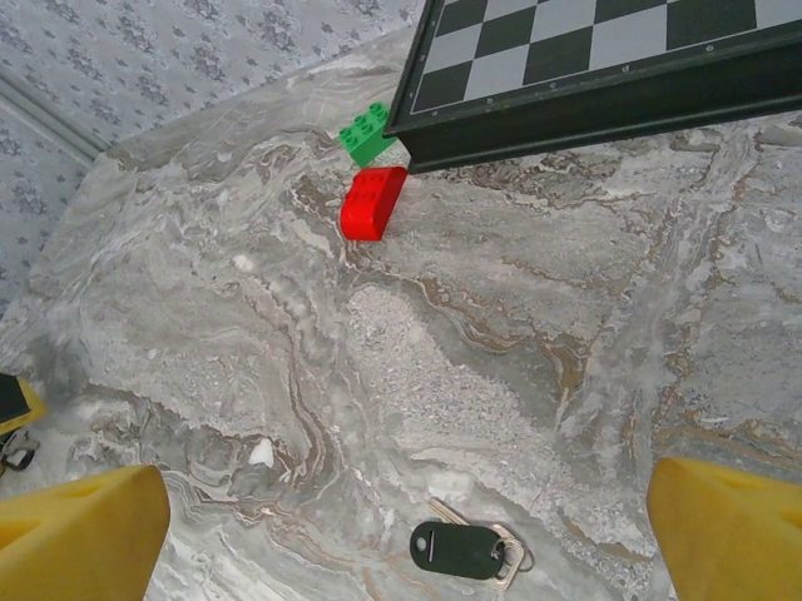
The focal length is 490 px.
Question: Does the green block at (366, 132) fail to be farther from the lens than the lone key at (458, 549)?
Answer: no

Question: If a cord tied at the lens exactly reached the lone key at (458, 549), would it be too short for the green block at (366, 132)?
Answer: yes

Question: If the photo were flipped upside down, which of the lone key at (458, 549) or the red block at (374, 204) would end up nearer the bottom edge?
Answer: the red block

